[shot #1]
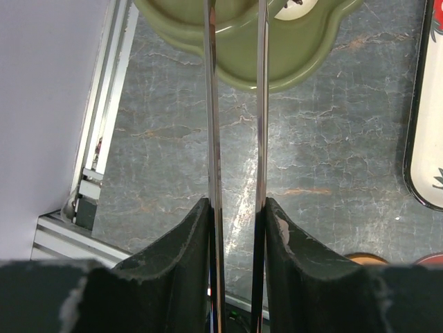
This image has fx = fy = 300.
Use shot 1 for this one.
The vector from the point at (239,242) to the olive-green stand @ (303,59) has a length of 230mm.
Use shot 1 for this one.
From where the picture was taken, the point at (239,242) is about 377mm away.
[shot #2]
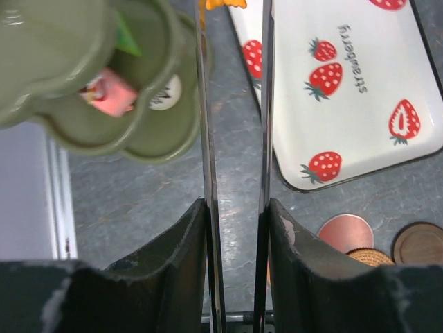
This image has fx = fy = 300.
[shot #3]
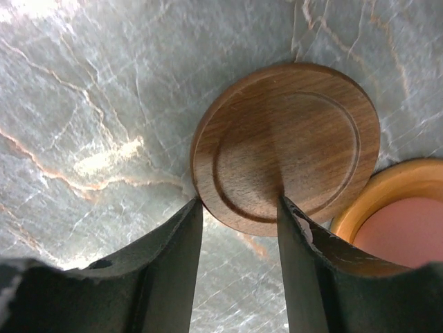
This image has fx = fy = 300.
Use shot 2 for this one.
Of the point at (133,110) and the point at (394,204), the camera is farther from the point at (394,204).
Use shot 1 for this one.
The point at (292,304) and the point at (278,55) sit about 314mm from each other.
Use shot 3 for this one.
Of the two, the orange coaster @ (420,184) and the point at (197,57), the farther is the orange coaster @ (420,184).
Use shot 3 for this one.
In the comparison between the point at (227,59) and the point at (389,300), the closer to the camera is the point at (389,300).
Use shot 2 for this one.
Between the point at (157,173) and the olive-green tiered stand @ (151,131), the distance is 69mm.
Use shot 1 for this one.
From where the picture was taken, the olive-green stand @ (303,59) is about 325mm away.
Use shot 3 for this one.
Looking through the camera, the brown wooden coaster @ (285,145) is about 126mm away.
